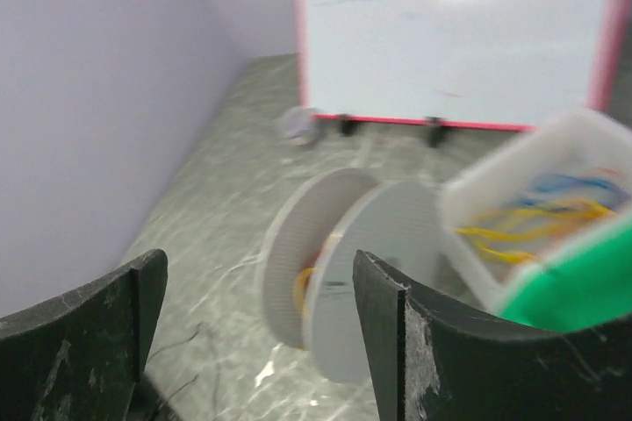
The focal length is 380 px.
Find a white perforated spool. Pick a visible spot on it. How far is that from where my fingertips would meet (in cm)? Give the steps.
Where the fingertips would meet: at (259, 256), depth: about 14.9 cm
White perforated spool: at (307, 218), depth: about 35.3 cm
Ahead = object depth - fingertip depth = 35.3 - 14.9 = 20.4 cm
Right of the fingertips: about 3.6 cm
Down from the fingertips: about -0.9 cm
Straight-line distance = sqrt(ahead^2 + right^2 + down^2) = sqrt(20.4^2 + 3.6^2 + (-0.9)^2) = 20.7 cm
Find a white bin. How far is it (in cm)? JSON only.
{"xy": [581, 138], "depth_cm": 36.4}
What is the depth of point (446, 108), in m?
0.488
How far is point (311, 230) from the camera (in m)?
0.358
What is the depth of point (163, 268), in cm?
14.1
